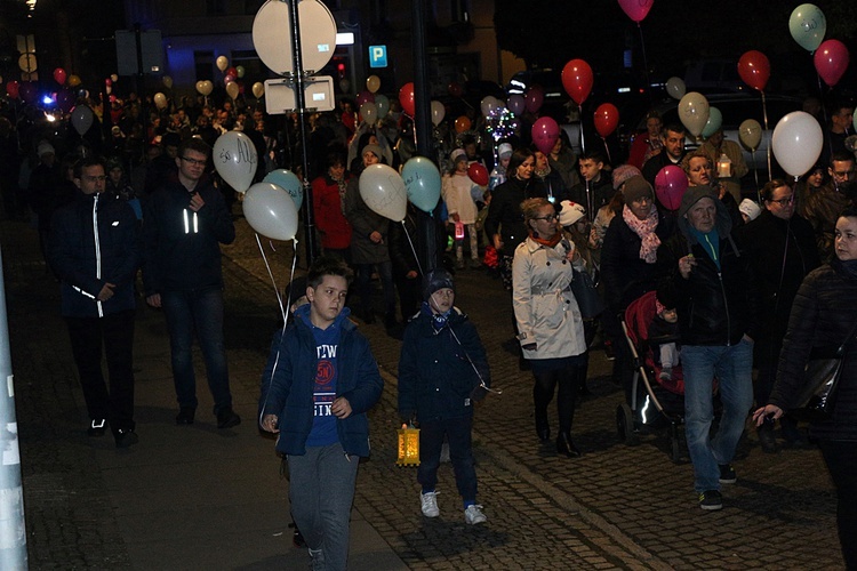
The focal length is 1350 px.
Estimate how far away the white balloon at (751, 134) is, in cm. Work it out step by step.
Edge pixels: (751, 118), (751, 151)
Actual size ~ 37.5 cm
Size in pixels = 151 - 118 = 33 px
Depth = focal length * actual size / size in pixels = 1350 * 37.5 / 33 = 1534.1 cm
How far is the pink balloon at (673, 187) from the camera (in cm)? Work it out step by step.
Edge pixels: (671, 164), (671, 211)
Actual size ~ 35.4 cm
Size in pixels = 211 - 164 = 47 px
Depth = focal length * actual size / size in pixels = 1350 * 35.4 / 47 = 1016.8 cm
